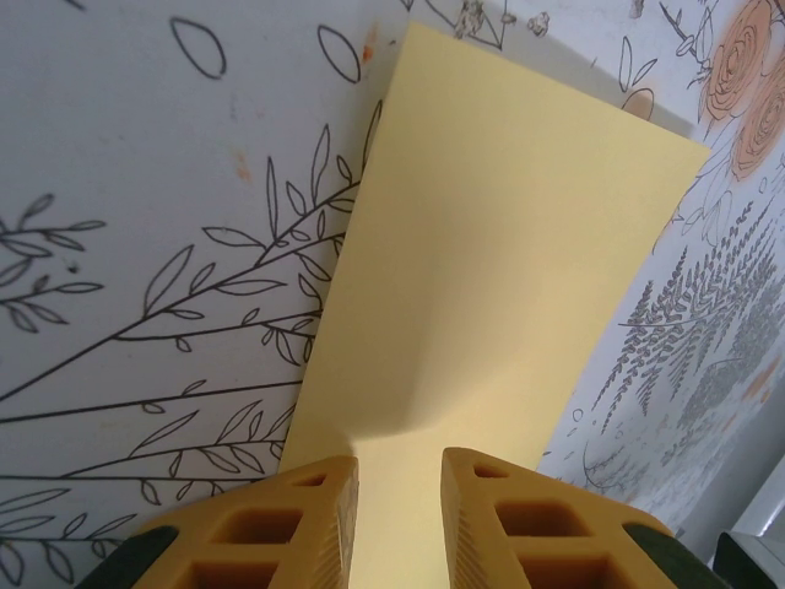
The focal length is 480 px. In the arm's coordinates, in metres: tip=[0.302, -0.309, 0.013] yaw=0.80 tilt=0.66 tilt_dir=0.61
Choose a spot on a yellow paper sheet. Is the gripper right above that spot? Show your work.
Yellow paper sheet: pixel (516, 199)
Where the gripper would land: (382, 459)
Error right in the image ~ 0.029 m
Error up in the image ~ 0.048 m
Image right, in the arm's axes = (cos(yaw), sin(yaw)) = (cos(0.80), sin(0.80)) = (0.697, 0.717)
Image up, in the arm's axes = (-sin(yaw), cos(yaw)) = (-0.717, 0.697)
Move = error right * image right + error up * image up = 0.029 * (0.697, 0.717) + 0.048 * (-0.717, 0.697) = (-0.014, 0.054) m
Target = tip + move = (0.302, -0.309) + (-0.014, 0.054) = (0.288, -0.255) m
Distance to move = sqrt((-0.014)**2 + 0.054**2) = 0.056 m
Lined up (within 0.02 m)? 0.056 >= 0.02, so no
